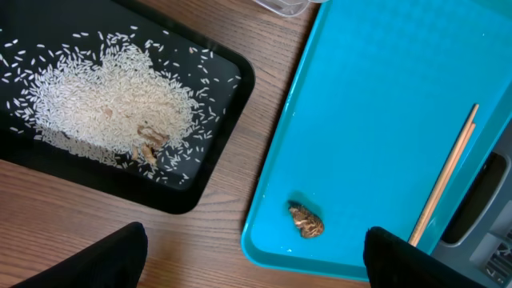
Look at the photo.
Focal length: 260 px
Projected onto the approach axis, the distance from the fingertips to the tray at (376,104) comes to 24 centimetres.
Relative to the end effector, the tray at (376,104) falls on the right.
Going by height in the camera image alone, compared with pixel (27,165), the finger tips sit lower.
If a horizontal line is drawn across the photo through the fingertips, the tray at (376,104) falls above it.
